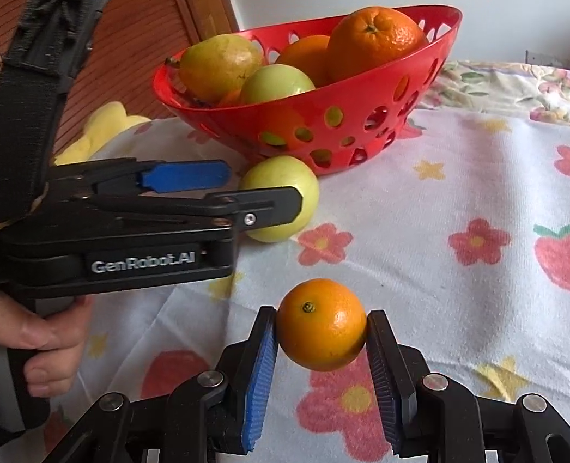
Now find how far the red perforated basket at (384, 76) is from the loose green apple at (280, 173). 7.9 cm
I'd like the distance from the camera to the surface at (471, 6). 124.5 cm
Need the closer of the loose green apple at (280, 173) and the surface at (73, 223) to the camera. The surface at (73, 223)
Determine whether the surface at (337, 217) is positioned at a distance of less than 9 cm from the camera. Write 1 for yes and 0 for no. 0
